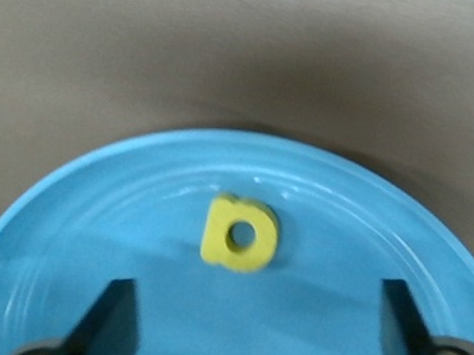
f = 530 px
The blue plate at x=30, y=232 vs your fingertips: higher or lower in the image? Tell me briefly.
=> The blue plate at x=30, y=232 is higher in the image.
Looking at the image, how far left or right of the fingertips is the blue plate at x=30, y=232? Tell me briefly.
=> Just about 3.0 inches to the left.
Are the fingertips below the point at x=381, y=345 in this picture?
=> No.
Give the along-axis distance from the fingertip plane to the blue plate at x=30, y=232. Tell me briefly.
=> The blue plate at x=30, y=232: 0.3 inches.
